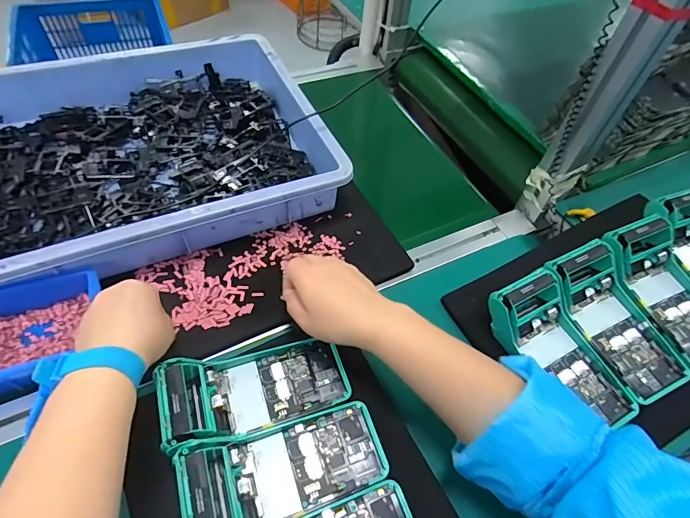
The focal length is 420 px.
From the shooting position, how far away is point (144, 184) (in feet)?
1.814

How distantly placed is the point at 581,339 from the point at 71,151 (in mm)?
678

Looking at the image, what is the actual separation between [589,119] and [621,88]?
4.6 centimetres

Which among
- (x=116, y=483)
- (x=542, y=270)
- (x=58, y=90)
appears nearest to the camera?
(x=116, y=483)

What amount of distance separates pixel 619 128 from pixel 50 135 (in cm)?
76.8

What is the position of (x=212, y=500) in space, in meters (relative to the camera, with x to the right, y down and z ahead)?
(-0.099, 0.180, 0.314)

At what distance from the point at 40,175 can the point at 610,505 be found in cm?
66.5

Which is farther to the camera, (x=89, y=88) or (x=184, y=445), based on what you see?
(x=89, y=88)

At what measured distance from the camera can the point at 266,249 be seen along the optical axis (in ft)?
1.732

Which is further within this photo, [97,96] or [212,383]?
[97,96]

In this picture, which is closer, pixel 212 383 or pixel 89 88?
pixel 212 383

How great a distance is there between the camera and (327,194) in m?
0.546

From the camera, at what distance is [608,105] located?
1.469 feet

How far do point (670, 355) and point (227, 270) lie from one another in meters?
0.500

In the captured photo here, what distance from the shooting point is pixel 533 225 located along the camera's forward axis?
603 millimetres

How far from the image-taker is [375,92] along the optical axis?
0.818 metres

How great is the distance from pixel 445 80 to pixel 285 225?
45.2cm

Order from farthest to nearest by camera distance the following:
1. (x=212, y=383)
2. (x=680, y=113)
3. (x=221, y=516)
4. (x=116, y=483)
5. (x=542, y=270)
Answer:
(x=680, y=113) → (x=542, y=270) → (x=212, y=383) → (x=221, y=516) → (x=116, y=483)

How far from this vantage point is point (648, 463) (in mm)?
264

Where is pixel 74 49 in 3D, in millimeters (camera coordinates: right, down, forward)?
(-944, -732, 1485)

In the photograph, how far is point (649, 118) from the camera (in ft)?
1.647

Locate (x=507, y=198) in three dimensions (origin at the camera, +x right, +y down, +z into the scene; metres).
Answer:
(0.271, -0.101, 0.684)

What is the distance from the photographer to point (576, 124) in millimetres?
480
